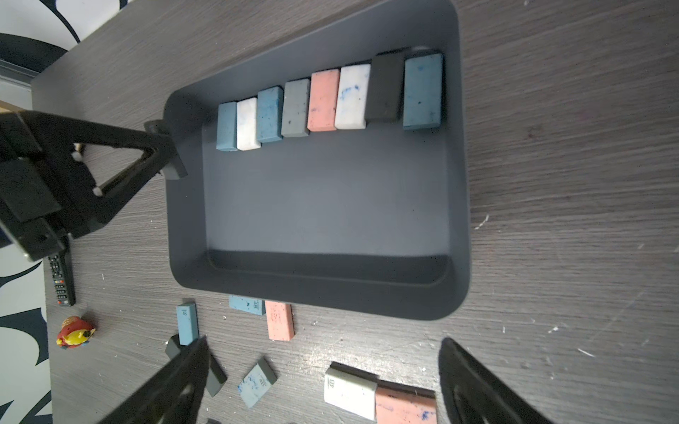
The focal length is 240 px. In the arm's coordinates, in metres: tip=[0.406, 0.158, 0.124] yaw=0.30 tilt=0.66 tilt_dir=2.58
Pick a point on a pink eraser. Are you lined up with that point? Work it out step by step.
Pink eraser: at (326, 78)
Spot straight below the gripper: (390, 285)
Offset right in the image ≈ -0.050 m
Offset up in the image ≈ 0.158 m
Image right, in the arm's axes = (cos(yaw), sin(yaw)) = (cos(0.30), sin(0.30)) = (0.955, 0.296)
Image up, in the arm's axes = (-sin(yaw), cos(yaw)) = (-0.296, 0.955)
Move = offset right · image right + offset up · image up = -0.050 · (0.955, 0.296) + 0.158 · (-0.296, 0.955) = (-0.095, 0.136) m
Target = tip + move = (0.406, 0.158) + (-0.095, 0.136) = (0.311, 0.294) m
Length of the move = √((-0.095)² + 0.136²) = 0.166 m
Lined up (within 0.02 m)? 0.166 ≥ 0.02, so no
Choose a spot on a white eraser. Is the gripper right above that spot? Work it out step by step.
White eraser: at (354, 75)
Spot straight below the gripper: (390, 285)
Offset right in the image ≈ -0.025 m
Offset up in the image ≈ 0.154 m
Image right, in the arm's axes = (cos(yaw), sin(yaw)) = (cos(0.30), sin(0.30)) = (0.955, 0.296)
Image up, in the arm's axes = (-sin(yaw), cos(yaw)) = (-0.296, 0.955)
Move = offset right · image right + offset up · image up = -0.025 · (0.955, 0.296) + 0.154 · (-0.296, 0.955) = (-0.069, 0.140) m
Target = tip + move = (0.406, 0.158) + (-0.069, 0.140) = (0.337, 0.298) m
Length of the move = √((-0.069)² + 0.140²) = 0.156 m
Lined up (within 0.02 m)? 0.156 ≥ 0.02, so no
